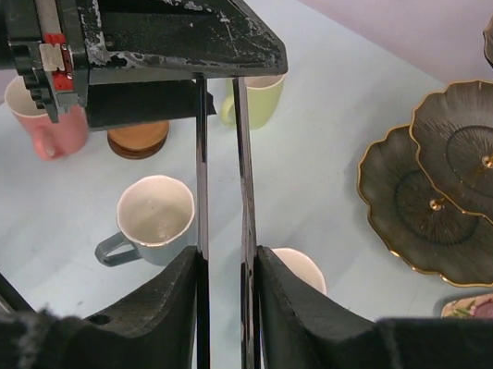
If you had to nudge the pink mug at x=55, y=141 out of the gripper's reach, which direction, right or left, in the camera frame would you nudge it?
[1] right
[2] left

2

To get the pink mug at x=55, y=141 more centred, should the arm rotate the camera a bit left?
[1] yes
[2] no

1

